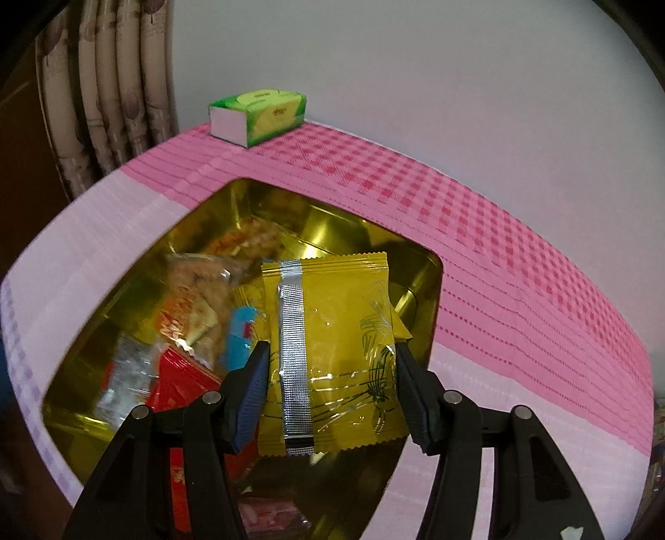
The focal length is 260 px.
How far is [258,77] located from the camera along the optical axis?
0.39 m

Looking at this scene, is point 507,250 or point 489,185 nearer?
point 507,250

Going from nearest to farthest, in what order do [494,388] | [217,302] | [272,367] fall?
[272,367]
[217,302]
[494,388]

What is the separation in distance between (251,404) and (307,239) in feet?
0.49

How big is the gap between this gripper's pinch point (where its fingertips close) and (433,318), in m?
0.06

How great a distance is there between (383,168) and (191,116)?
61.5 centimetres

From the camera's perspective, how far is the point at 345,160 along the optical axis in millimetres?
331

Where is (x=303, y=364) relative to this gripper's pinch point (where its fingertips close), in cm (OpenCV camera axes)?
(-1.3, -0.1, -2.4)

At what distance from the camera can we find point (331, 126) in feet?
1.33

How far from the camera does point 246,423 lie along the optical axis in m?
0.07

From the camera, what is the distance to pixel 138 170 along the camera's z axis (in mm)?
265

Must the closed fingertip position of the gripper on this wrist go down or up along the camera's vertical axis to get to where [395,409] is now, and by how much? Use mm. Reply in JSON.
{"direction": "down", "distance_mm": 19}

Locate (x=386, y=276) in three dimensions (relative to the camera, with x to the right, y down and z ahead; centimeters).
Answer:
(2.9, -0.3, 13.4)

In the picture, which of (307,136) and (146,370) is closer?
(146,370)

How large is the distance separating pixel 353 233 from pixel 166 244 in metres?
0.14

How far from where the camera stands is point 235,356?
0.425 feet

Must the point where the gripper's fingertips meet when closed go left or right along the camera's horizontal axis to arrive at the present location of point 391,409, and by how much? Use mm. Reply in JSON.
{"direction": "right", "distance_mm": 25}

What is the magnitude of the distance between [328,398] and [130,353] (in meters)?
0.12

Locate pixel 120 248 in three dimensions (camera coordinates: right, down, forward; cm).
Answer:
(-20.8, -3.3, 18.7)

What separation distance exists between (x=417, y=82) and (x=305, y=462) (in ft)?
1.51

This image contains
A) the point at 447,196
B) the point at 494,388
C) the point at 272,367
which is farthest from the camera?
the point at 447,196

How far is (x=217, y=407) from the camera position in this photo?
2.72 inches

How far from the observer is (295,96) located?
333 mm

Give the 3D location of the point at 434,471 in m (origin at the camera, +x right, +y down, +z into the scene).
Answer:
(0.068, 0.125, 0.125)

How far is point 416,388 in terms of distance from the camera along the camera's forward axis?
0.08 metres

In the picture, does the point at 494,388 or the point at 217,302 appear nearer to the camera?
the point at 217,302

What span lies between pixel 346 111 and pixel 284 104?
116 millimetres
